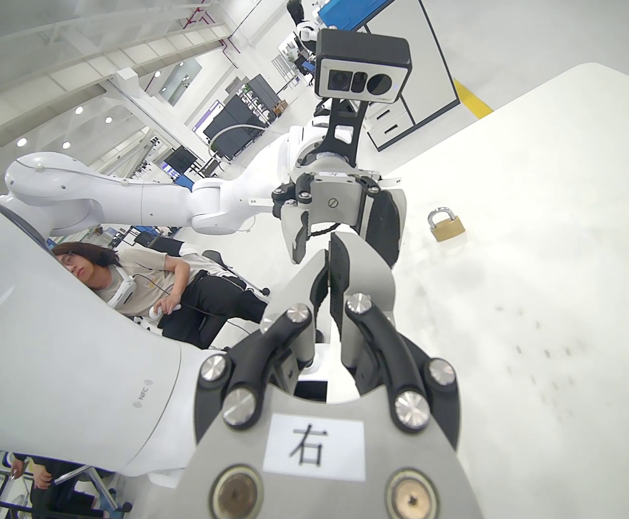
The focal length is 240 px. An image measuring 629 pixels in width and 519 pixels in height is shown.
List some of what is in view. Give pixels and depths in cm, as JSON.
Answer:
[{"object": "seated person", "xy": [148, 290], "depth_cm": 114.1}, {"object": "brass padlock", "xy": [446, 227], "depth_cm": 36.3}]

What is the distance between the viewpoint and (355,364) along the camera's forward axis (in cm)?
9.4

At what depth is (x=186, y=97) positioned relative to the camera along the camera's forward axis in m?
5.38

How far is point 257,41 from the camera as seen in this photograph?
5.34 meters

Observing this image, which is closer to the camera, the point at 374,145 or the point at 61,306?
the point at 61,306

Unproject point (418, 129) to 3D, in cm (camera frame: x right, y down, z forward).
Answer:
(90.2, -106.5, 204.8)

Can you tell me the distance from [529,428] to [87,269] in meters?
1.42

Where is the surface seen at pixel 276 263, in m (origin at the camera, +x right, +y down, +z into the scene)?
(-0.332, 0.110, 2.034)

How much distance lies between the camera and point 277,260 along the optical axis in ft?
6.75

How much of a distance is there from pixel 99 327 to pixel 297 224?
38.4cm

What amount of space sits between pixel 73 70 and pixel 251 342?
585.4cm

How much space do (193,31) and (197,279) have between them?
22.114 ft

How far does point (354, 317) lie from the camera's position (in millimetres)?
84

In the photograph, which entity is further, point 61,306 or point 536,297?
point 61,306

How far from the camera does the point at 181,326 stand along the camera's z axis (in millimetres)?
1191

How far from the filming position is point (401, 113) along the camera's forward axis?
194.6 cm

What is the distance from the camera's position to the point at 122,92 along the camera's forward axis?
156.67 inches

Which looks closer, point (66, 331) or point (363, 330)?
point (363, 330)
